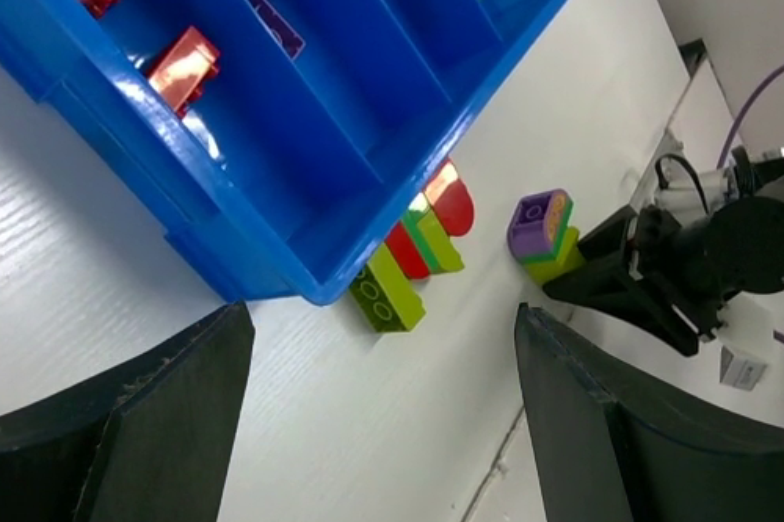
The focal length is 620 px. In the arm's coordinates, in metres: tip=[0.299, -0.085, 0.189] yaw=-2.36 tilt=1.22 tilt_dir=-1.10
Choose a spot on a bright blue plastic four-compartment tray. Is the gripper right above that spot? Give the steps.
Bright blue plastic four-compartment tray: pixel (328, 138)
Going straight down, the gripper lands at: (138, 357)
Error right in the picture: about 0.072 m
Error up in the picture: about 0.113 m
Picture right, in the arm's axes = (cos(yaw), sin(yaw)) = (cos(-2.36), sin(-2.36)) = (-0.710, -0.704)
Picture up, in the arm's axes = (-sin(yaw), cos(yaw)) = (0.704, -0.710)
Move = error right * picture right + error up * picture up = 0.072 * (-0.710, -0.704) + 0.113 * (0.704, -0.710) = (0.028, -0.131) m
Goal = tip + move = (0.299, -0.085) + (0.028, -0.131) = (0.327, -0.216) m
Distance to move = sqrt(0.028^2 + (-0.131)^2) = 0.134 m
Lined up (within 0.02 m)? 0.134 >= 0.02, so no
